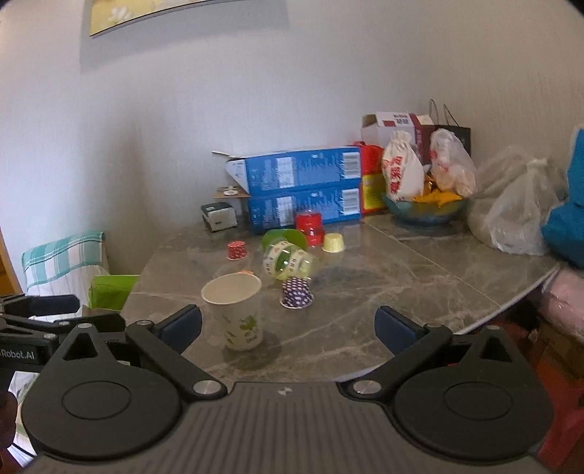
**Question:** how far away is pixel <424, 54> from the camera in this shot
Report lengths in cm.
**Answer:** 88.8

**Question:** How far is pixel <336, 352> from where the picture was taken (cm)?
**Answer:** 30.1

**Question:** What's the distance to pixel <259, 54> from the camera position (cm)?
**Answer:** 80.0

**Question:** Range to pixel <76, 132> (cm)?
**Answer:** 73.0

